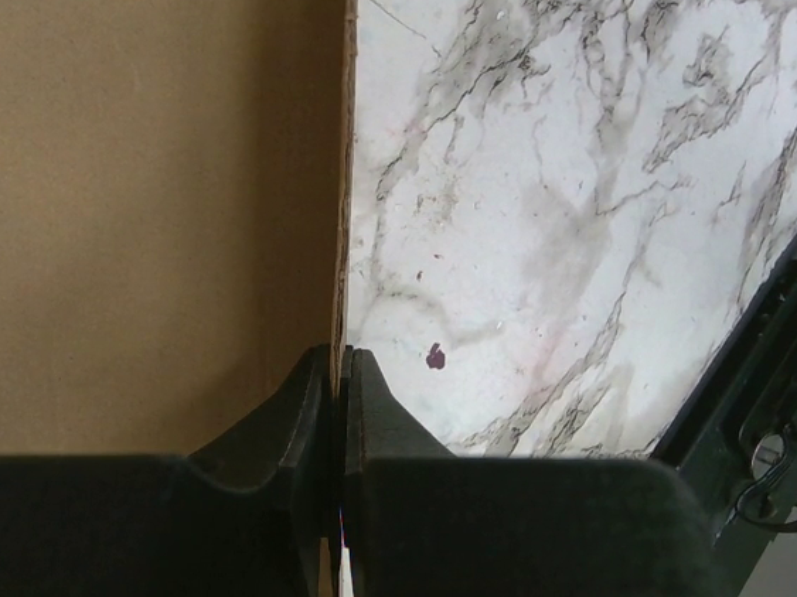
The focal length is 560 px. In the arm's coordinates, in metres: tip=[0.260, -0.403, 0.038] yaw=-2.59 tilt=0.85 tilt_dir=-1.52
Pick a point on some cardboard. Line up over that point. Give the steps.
Cardboard: pixel (126, 122)
Spot straight below the gripper: (311, 345)
Gap right in the image ≈ -0.048 m
Gap up in the image ≈ 0.061 m
Image right, in the arm's axes = (cos(yaw), sin(yaw)) = (cos(-2.59), sin(-2.59)) = (-0.852, -0.524)
Image up, in the arm's axes = (-sin(yaw), cos(yaw)) = (0.524, -0.852)
Move = gap right * image right + gap up * image up = -0.048 * (-0.852, -0.524) + 0.061 * (0.524, -0.852) = (0.073, -0.027) m
Target = tip + move = (0.260, -0.403) + (0.073, -0.027) = (0.333, -0.430) m
Length of the move = sqrt(0.073^2 + (-0.027)^2) = 0.078 m
Lined up before moving (within 0.02 m)? 0.078 >= 0.02, so no
